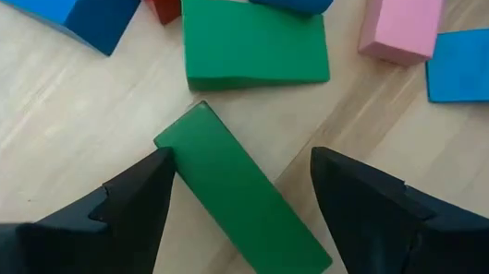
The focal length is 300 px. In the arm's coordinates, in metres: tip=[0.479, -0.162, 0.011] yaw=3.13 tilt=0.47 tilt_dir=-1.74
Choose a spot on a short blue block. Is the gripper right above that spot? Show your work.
Short blue block: at (465, 65)
Spot straight below the gripper: (238, 163)
Error right in the image ≈ 0.092 m
Error up in the image ≈ 0.037 m
Image right, in the arm's axes = (cos(yaw), sin(yaw)) = (cos(3.13), sin(3.13)) = (-1.000, 0.012)
Image up, in the arm's axes = (-sin(yaw), cos(yaw)) = (-0.012, -1.000)
Move = error right * image right + error up * image up = 0.092 * (-1.000, 0.012) + 0.037 * (-0.012, -1.000) = (-0.092, -0.036) m
New position = tip + move = (0.479, -0.162) + (-0.092, -0.036) = (0.387, -0.198) m
Length of the move = sqrt((-0.092)^2 + (-0.036)^2) = 0.099 m
Lined up (within 0.02 m)? 0.099 >= 0.02, so no
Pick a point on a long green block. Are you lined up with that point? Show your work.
Long green block: at (270, 236)
Spot straight below the gripper: (238, 163)
Error right in the image ≈ 0.010 m
Error up in the image ≈ -0.024 m
Image right, in the arm's axes = (cos(yaw), sin(yaw)) = (cos(3.13), sin(3.13)) = (-1.000, 0.012)
Image up, in the arm's axes = (-sin(yaw), cos(yaw)) = (-0.012, -1.000)
Move = error right * image right + error up * image up = 0.010 * (-1.000, 0.012) + (-0.024) * (-0.012, -1.000) = (-0.010, 0.024) m
New position = tip + move = (0.479, -0.162) + (-0.010, 0.024) = (0.469, -0.138) m
Length of the move = sqrt((-0.010)^2 + 0.024^2) = 0.026 m
Lined up (within 0.02 m)? 0.026 >= 0.02, so no
